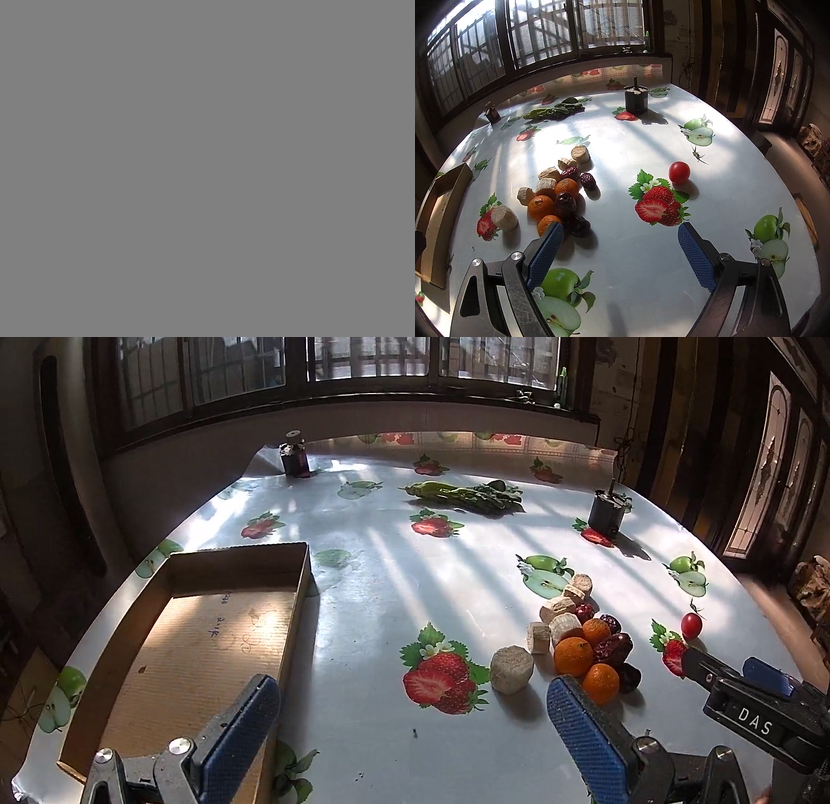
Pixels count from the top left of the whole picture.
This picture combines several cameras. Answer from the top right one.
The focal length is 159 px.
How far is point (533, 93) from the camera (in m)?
0.534
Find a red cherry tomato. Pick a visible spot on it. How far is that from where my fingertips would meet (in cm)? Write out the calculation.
Where the fingertips would meet: at (621, 222), depth ≈ 12.9 cm
Red cherry tomato: at (679, 172), depth ≈ 19.5 cm
Ahead = object depth − fingertip depth = 19.5 − 12.9 = 6.6 cm
Right of the fingertips ≈ 7.5 cm
Down from the fingertips ≈ -4.5 cm
Straight-line distance = √(ahead² + right² + down²) = √(6.6² + 7.5² + (-4.5)²) = 11.0 cm
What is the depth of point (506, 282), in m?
0.046
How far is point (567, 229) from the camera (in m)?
0.167
